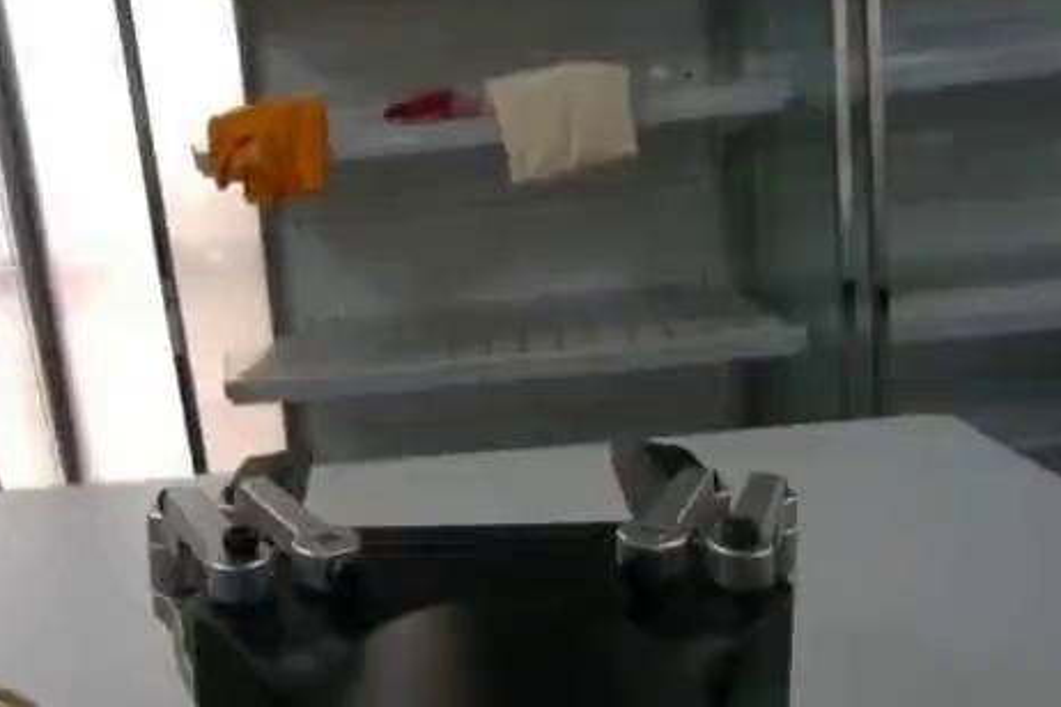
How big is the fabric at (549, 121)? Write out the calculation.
Actual span ~ 18.8 cm
Edges: (501, 131), (630, 107)
Apparent span = sqrt((630 - 501)**2 + (131 - 107)**2) = 131 px
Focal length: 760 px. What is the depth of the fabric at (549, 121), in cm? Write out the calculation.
Depth = focal length * actual span / apparent span = 760 * 18.8 / 131 = 109.1 cm
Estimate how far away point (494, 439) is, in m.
1.55
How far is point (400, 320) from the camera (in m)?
1.49
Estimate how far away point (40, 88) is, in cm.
179.5
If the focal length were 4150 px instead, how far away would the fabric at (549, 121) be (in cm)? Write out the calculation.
Depth = focal length * actual span / apparent span = 4150 * 18.8 / 131 = 595.6 cm
